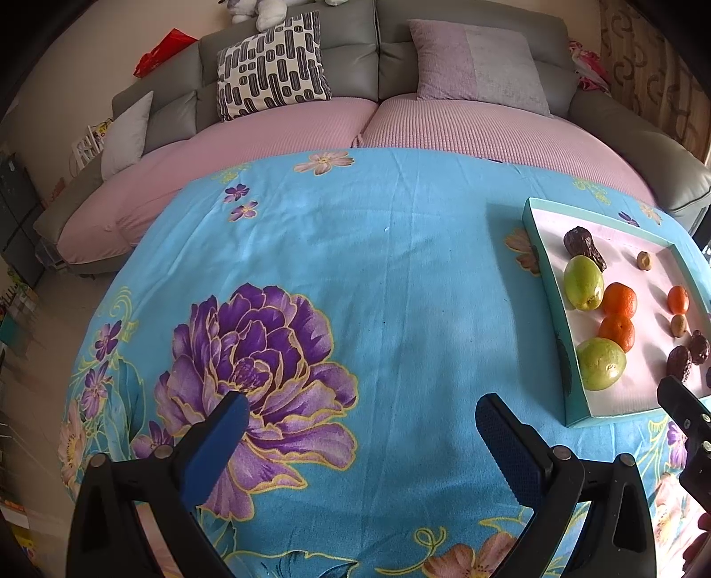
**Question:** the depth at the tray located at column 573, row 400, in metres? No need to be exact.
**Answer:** About 0.14 m.

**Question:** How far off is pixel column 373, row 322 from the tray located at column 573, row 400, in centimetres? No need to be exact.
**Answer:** About 16 cm.

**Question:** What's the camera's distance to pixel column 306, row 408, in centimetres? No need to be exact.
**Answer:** About 17 cm.

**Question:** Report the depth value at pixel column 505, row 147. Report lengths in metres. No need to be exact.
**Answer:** About 0.38 m.

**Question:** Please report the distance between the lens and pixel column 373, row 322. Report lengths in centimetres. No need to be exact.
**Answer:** About 21 cm.

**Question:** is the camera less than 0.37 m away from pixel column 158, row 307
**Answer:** Yes.

